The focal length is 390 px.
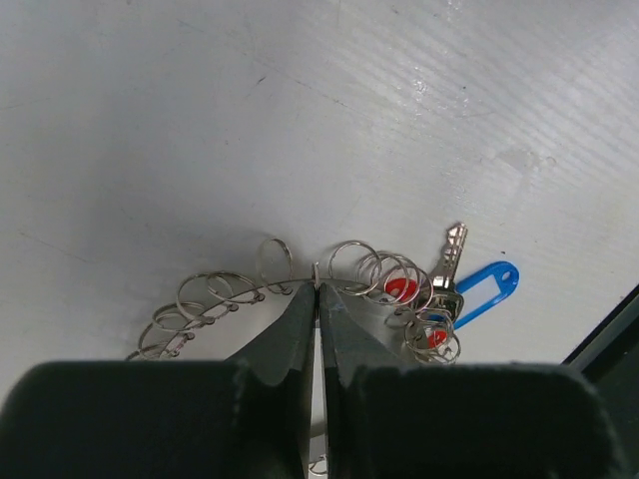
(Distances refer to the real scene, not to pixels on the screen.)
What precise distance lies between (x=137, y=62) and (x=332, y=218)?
3.36 inches

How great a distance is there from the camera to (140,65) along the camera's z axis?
0.392ft

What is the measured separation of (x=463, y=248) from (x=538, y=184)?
0.136ft

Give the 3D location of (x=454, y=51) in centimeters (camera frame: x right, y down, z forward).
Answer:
(4.6, -6.7, 13.3)

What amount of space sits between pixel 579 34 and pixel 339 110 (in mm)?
90

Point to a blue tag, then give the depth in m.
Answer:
[488,290], 0.193 m

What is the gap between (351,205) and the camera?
0.156 metres

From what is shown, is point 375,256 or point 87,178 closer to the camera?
point 87,178

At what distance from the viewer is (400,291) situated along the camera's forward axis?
0.585 feet

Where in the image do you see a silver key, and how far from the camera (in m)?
[451,262], 0.178 m

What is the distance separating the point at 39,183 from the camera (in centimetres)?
13.2

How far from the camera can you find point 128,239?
0.148 m

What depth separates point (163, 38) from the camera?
11.7 centimetres

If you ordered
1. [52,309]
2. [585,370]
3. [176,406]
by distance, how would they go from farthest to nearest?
[585,370] → [52,309] → [176,406]

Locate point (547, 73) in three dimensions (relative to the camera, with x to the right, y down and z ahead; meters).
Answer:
(0.083, -0.064, 0.143)

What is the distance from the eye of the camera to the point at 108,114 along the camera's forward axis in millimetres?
125

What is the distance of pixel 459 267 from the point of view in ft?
0.600

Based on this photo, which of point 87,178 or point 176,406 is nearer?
point 176,406

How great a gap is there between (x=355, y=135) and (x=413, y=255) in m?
0.062
